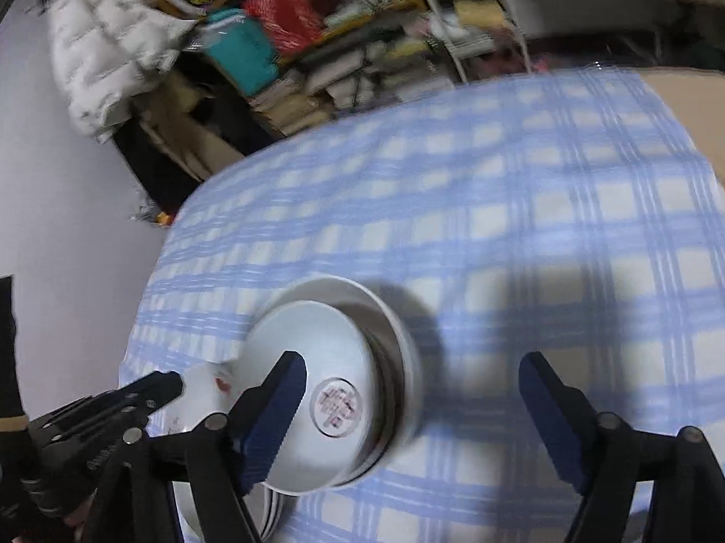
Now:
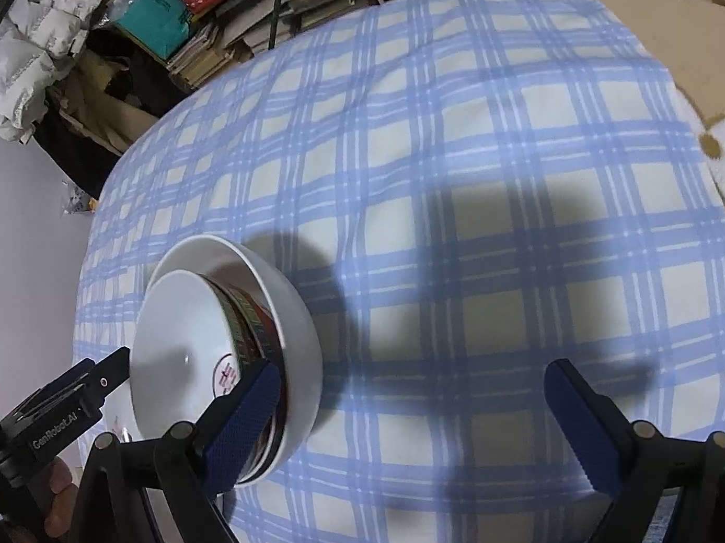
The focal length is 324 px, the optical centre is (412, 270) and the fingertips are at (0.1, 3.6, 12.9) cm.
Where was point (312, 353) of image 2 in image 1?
[418, 387]
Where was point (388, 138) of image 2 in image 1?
[488, 217]
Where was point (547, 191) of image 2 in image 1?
[611, 272]
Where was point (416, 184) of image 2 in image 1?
[510, 258]
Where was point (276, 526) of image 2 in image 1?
[333, 536]
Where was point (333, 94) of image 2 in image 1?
[438, 169]
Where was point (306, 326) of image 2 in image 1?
[420, 363]
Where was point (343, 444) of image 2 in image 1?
[422, 465]
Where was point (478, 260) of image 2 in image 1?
[555, 322]
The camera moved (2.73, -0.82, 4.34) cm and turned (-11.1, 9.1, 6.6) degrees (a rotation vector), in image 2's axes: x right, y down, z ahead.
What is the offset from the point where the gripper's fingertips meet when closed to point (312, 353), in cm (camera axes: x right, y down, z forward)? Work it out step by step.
Match in image 1: (418, 387)
Lens distortion: too large to triangulate
Depth ≈ 14.4 cm
Right of the camera ≈ -4.7 cm
Down from the camera ≈ 4.0 cm
Offset = (right, down, depth) − fingertips = (-4.7, 4.0, 14.4) − (0.1, 3.6, 12.9) = (-4.8, 0.4, 1.5) cm
Between the fingers? maybe
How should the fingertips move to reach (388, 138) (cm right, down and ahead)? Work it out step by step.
Match in image 1: (488, 217)
Lens distortion: too large to triangulate
Depth ≈ 19.0 cm
Right of the camera ≈ -1.5 cm
Down from the camera ≈ -8.2 cm
Offset = (right, down, depth) − fingertips = (-1.5, -8.2, 19.0) − (0.1, 3.6, 12.9) = (-1.6, -11.8, 6.1) cm
Between the fingers? no
